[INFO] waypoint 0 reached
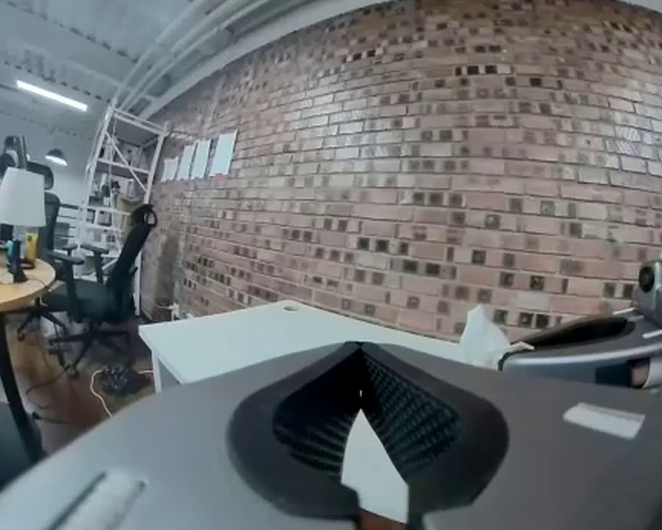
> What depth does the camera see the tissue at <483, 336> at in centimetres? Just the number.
13.7
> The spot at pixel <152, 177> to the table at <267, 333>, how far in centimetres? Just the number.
233.7
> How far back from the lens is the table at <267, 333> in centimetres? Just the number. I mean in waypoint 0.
65.1
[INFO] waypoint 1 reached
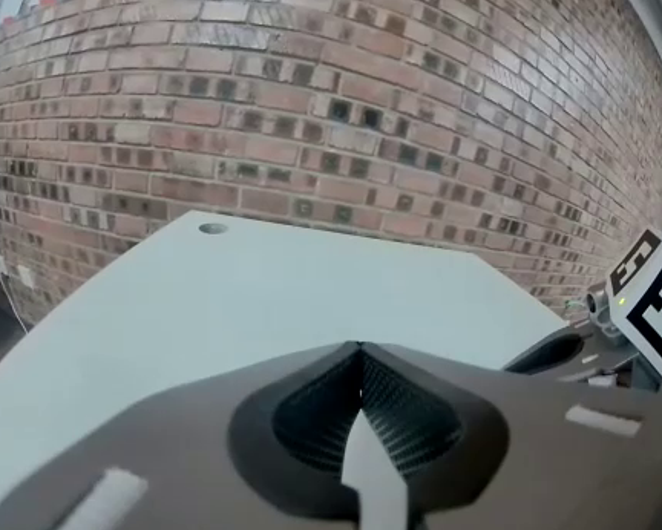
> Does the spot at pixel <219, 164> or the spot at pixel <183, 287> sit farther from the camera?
spot at pixel <219, 164>
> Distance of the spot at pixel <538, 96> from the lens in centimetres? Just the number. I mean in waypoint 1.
42.2
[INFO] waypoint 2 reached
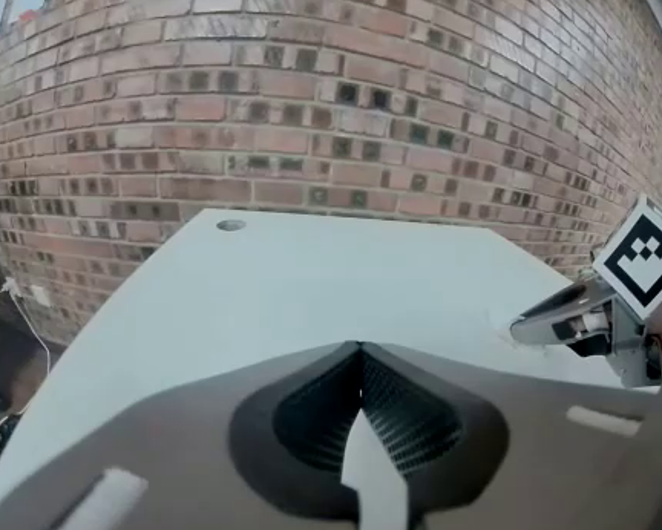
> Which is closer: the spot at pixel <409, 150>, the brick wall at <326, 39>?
brick wall at <326, 39>
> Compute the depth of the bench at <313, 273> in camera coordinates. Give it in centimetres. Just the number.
33.4
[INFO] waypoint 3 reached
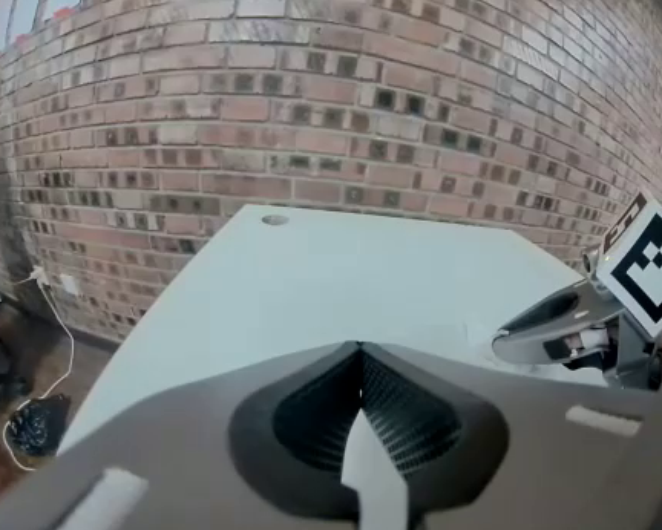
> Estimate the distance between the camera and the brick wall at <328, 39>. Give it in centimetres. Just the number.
35.9
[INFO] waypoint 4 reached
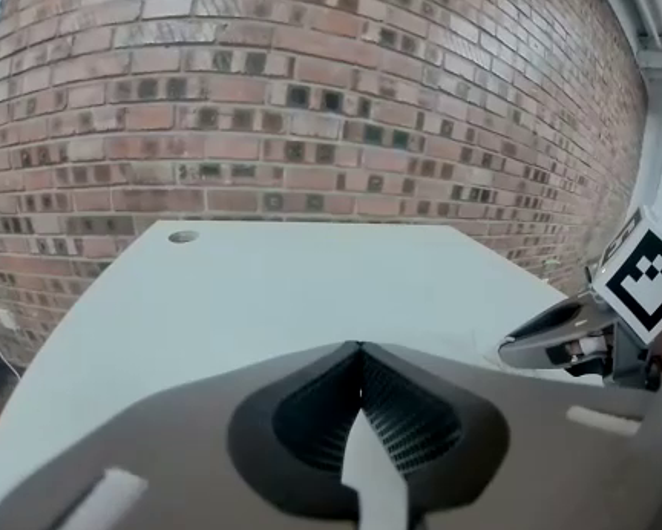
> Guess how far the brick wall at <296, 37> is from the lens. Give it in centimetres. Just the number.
34.1
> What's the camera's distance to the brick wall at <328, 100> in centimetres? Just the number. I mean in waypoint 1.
42.7
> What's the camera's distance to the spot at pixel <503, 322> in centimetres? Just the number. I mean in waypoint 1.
33.0
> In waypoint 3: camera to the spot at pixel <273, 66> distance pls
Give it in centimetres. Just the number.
39.0
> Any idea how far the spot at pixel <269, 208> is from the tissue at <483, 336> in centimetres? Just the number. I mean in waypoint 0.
109.4
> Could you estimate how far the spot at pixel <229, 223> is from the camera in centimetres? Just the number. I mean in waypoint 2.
44.5
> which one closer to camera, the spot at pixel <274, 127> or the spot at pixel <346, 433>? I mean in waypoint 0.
spot at pixel <346, 433>
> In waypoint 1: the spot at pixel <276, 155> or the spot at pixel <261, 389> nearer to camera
spot at pixel <261, 389>
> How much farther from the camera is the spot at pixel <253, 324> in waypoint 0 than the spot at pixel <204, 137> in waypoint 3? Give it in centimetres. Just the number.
23.3
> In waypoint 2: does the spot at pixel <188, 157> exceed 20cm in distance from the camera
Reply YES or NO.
YES
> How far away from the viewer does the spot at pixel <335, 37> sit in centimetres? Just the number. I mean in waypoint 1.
35.7
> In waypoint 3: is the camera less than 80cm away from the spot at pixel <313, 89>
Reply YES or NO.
YES
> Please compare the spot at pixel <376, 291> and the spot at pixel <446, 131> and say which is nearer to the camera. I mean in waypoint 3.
spot at pixel <376, 291>
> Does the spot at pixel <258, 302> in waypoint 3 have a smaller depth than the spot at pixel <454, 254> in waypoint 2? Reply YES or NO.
YES
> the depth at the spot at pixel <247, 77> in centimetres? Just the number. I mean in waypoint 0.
126.5
